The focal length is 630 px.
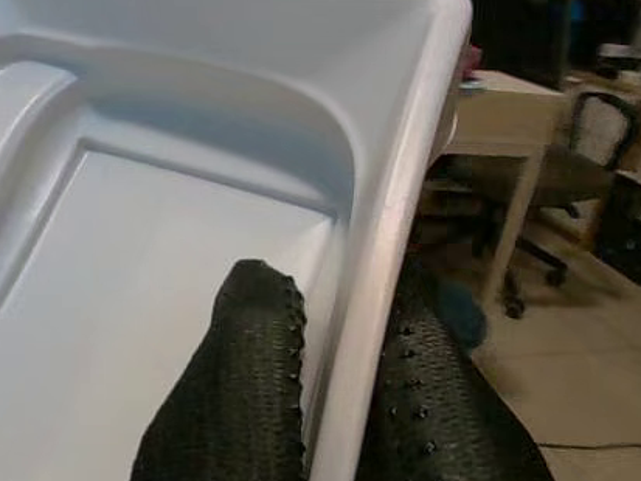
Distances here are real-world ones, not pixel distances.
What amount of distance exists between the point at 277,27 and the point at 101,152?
0.054 m

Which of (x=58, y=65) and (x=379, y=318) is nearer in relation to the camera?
(x=379, y=318)

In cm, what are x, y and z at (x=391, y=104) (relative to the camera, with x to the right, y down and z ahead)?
(1.2, -2.4, 11.3)

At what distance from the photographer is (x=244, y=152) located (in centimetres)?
13.7

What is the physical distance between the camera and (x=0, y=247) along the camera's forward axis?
131 millimetres

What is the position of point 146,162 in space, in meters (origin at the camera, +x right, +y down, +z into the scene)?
(-0.040, -0.018, 0.141)

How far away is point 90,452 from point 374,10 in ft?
0.316

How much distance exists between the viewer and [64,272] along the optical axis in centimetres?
13.2

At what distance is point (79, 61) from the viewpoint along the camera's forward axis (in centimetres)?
13.9

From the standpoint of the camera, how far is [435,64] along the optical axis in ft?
0.323

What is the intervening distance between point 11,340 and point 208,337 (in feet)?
0.253

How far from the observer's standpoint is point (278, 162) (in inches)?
5.32

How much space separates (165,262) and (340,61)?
0.055 meters

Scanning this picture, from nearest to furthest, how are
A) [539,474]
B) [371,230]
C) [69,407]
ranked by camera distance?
[539,474] < [371,230] < [69,407]

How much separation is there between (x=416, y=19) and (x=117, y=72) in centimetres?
6.9

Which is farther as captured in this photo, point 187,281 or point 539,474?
point 187,281

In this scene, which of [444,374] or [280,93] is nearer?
[444,374]

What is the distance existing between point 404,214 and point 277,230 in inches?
2.09

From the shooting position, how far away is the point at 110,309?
0.419 ft

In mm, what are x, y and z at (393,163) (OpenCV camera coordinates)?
(10, -11, 89)

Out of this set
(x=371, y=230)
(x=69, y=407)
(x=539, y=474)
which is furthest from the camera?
(x=69, y=407)

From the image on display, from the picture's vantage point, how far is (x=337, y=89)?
0.386ft

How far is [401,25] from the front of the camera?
109mm
